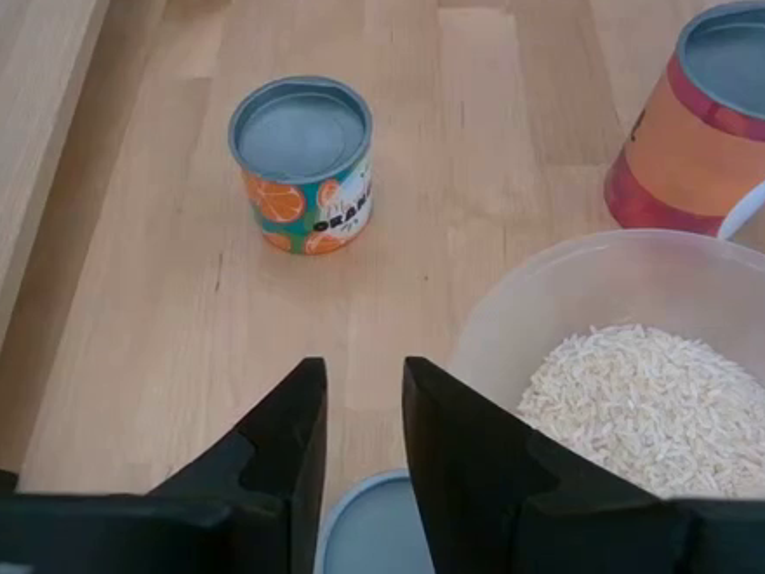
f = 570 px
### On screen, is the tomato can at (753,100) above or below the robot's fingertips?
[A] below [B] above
B

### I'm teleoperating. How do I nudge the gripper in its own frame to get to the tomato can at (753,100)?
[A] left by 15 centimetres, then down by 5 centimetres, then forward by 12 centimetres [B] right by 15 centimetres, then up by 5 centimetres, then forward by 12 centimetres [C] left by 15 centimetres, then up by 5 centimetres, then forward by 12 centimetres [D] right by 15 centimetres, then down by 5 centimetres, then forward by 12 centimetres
B

